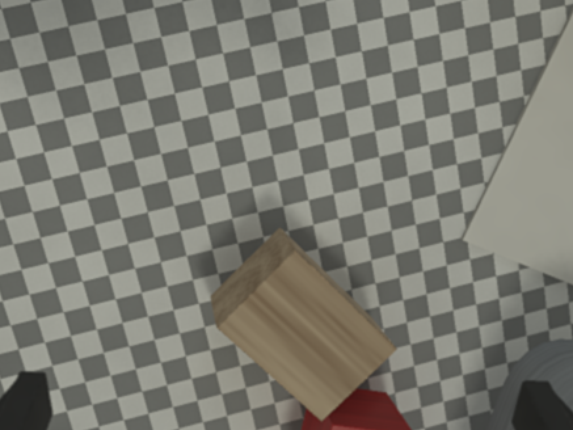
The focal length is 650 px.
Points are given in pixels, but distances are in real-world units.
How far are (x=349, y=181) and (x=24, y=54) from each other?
129 millimetres

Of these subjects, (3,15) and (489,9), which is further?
(489,9)

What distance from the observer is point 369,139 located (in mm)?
256

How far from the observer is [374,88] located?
0.251 m

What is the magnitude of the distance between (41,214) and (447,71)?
0.164 meters

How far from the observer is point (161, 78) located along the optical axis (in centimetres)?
23.6

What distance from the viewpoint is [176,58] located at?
0.235 meters

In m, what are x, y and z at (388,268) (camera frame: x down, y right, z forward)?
(0.022, 0.042, 0.270)

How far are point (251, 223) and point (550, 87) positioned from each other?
129 millimetres

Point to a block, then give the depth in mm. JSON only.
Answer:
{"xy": [299, 325], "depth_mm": 234}

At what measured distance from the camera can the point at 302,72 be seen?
245mm

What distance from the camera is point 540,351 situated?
287mm

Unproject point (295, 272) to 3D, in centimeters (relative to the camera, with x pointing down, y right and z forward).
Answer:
(2.0, 0.3, 22.9)

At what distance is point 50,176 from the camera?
23.6 cm

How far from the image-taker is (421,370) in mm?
284

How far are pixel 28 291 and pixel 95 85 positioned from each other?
8.2 centimetres
